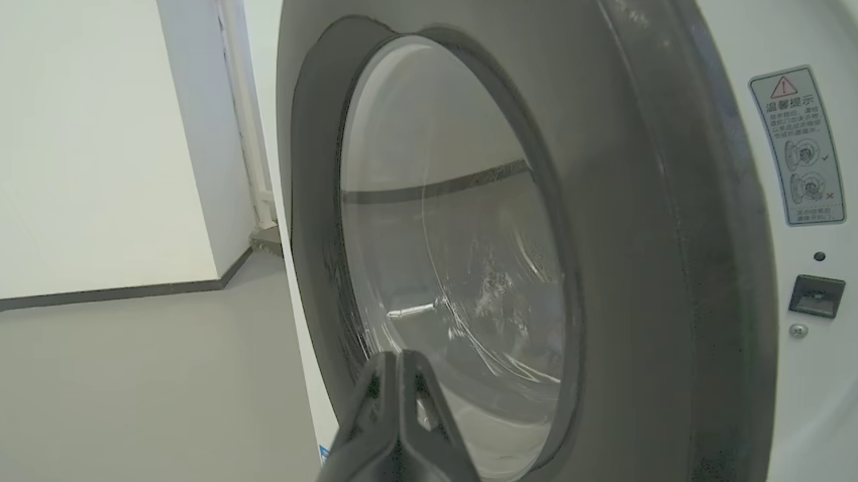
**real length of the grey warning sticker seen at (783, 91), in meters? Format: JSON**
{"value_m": 0.076}

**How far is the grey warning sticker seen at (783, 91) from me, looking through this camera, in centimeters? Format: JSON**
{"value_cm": 22.9}

